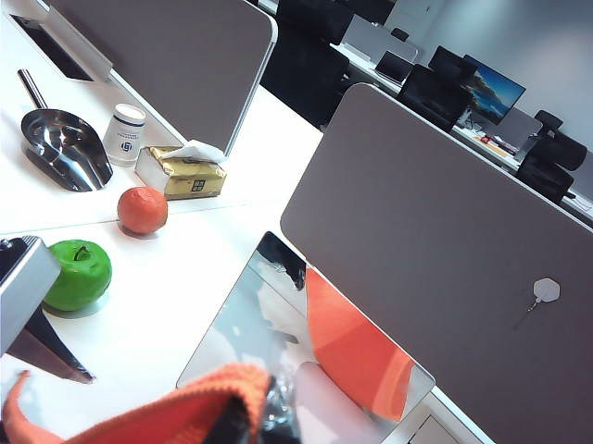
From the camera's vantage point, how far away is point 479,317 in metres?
0.607

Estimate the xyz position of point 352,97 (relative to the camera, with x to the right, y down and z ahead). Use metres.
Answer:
(0.082, -0.200, 0.684)

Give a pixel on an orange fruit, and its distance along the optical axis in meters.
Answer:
(142,209), 0.626 meters

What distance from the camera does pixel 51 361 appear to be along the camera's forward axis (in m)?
0.289

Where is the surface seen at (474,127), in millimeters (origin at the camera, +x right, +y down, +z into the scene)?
(1539, -833, 3767)

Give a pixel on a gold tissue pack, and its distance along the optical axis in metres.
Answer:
[186, 170], 0.772 metres

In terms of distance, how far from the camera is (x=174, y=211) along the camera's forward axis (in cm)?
75.9

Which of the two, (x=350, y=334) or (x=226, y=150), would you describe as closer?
(x=350, y=334)

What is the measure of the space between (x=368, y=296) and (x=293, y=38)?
62.71 inches

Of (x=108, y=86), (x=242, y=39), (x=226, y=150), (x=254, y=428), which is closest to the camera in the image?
(x=254, y=428)

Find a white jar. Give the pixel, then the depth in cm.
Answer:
(125, 134), 77.4 cm

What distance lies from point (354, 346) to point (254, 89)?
24.17 inches

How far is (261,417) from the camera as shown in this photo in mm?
83

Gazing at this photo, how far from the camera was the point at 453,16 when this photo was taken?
4799 mm

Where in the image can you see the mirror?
[251, 324]

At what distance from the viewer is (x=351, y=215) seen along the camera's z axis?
0.715m

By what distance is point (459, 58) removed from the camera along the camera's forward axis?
281.5cm

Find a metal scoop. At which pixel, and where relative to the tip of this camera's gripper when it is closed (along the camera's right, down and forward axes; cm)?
[64, 147], offset (-38.9, -16.0, 61.4)

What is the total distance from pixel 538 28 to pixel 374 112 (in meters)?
4.702

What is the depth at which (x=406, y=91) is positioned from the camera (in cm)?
314.2

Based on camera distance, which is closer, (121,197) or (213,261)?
(121,197)

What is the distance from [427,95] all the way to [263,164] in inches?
90.74
